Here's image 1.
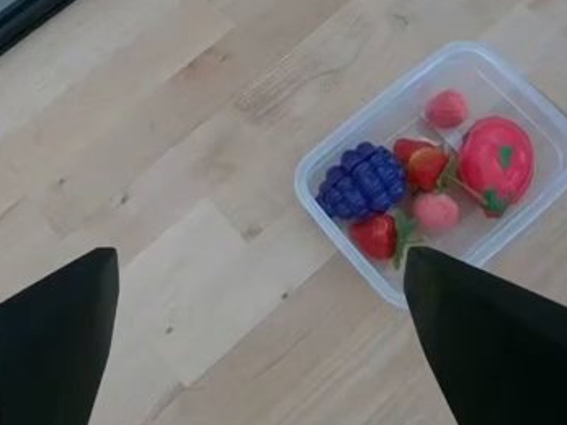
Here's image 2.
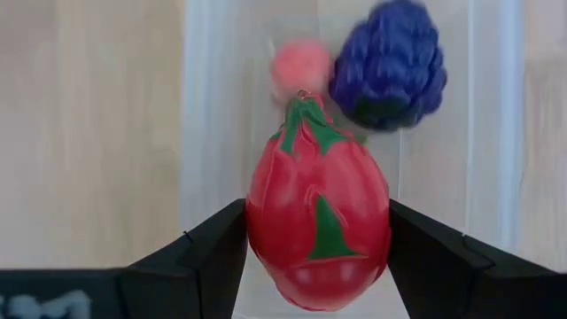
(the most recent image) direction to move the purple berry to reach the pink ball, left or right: left
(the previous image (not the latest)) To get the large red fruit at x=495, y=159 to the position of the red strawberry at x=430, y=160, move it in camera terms 4.1 centimeters to the left, 0.1 centimeters down and 0.7 centimeters forward.
